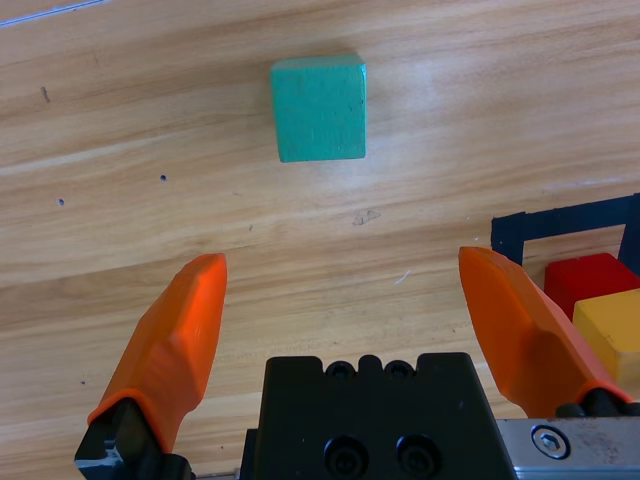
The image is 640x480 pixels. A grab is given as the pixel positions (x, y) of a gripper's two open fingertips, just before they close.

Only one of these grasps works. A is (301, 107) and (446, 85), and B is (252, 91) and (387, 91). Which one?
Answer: B

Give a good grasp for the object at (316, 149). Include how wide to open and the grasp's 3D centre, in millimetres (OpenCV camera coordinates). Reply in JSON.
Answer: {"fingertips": [[258, 103], [382, 99]], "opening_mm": 62, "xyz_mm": [1, -70, 195]}

